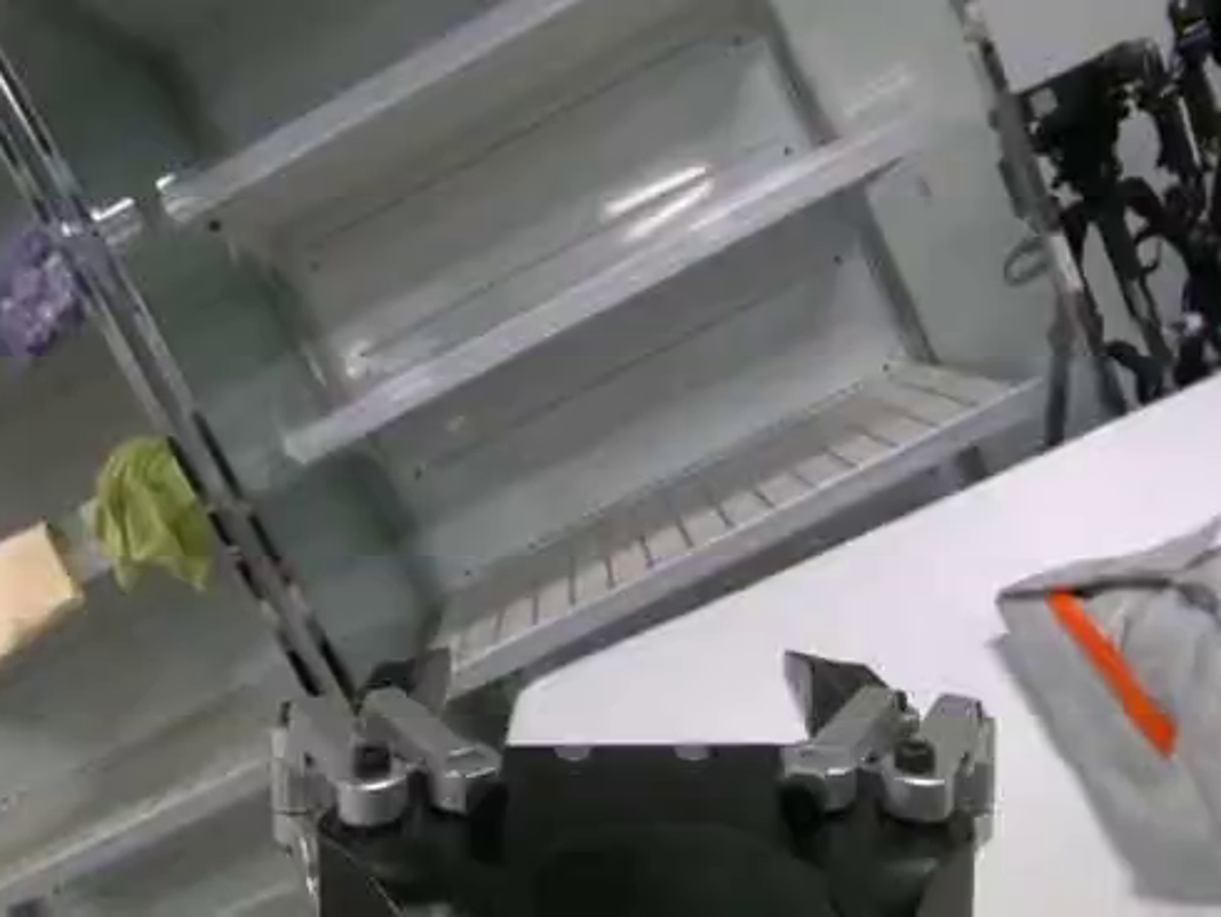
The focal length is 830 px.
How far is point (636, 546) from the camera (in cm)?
121.2
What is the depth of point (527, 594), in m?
1.24
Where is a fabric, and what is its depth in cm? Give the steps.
Pixel: (148, 519)
Edges: (113, 455), (177, 576)
Size in pixels = √((177 - 113)² + (576 - 455)²) = 137 px
Actual size ≈ 17.9 cm
Distance from the camera = focal length × actual size / size in pixels = 830 × 17.9 / 137 = 108.4 cm
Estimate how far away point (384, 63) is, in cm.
133.4
